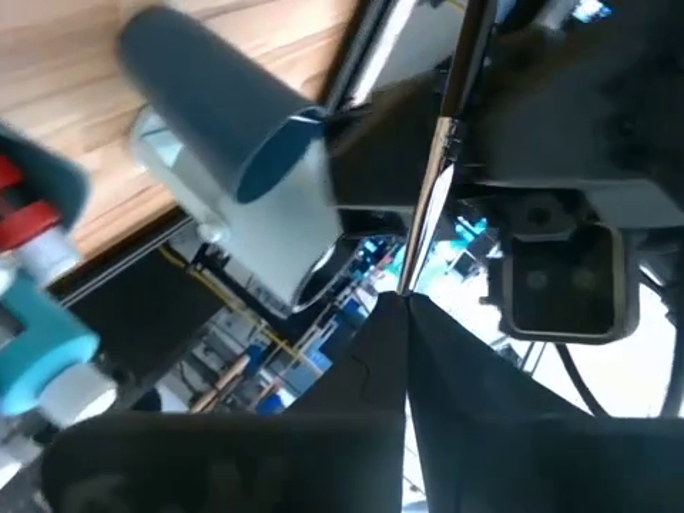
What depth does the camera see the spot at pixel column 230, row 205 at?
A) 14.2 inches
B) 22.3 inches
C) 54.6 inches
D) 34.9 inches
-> A
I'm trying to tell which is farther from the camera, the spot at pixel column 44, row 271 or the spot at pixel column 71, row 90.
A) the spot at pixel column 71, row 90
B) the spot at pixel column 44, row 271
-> A
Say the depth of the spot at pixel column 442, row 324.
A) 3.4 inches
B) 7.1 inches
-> A
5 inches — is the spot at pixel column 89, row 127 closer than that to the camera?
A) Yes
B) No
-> B
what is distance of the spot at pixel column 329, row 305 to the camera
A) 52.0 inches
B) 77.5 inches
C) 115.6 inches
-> C
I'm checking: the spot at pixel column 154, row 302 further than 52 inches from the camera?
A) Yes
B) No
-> A
